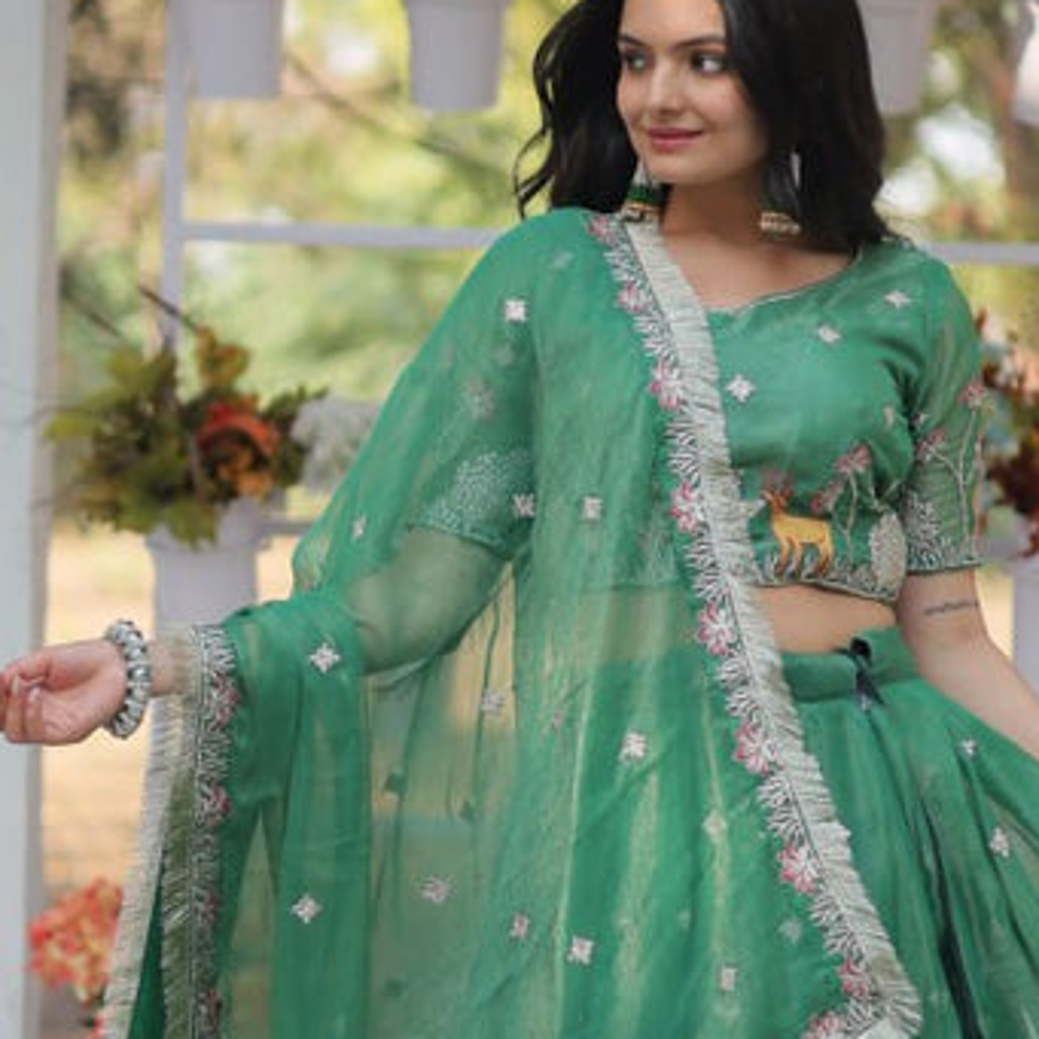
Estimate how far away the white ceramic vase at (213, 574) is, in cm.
425.8
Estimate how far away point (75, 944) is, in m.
4.25
